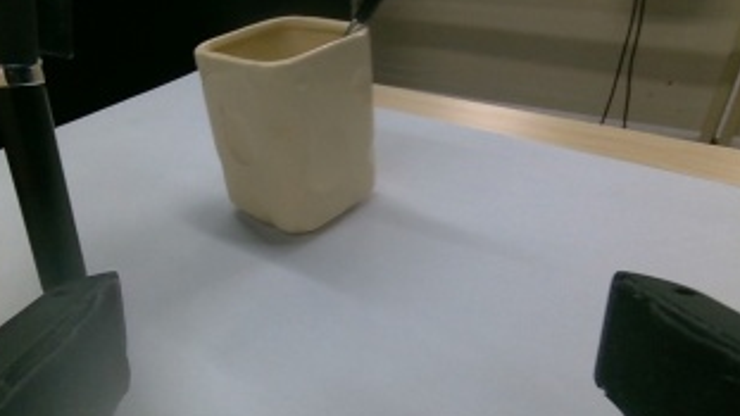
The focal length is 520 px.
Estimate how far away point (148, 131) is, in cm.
49.3
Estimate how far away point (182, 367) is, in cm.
24.7
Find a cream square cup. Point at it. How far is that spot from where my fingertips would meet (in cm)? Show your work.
Where the fingertips would meet: at (356, 288), depth ≈ 11.2 cm
Cream square cup: at (286, 72), depth ≈ 25.7 cm
Ahead = object depth − fingertip depth = 25.7 − 11.2 = 14.5 cm
Right of the fingertips ≈ -2.3 cm
Down from the fingertips ≈ -9.9 cm
Total distance = √(ahead² + right² + down²) = √(14.5² + (-2.3)² + (-9.9)²) = 17.7 cm
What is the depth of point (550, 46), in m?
1.335
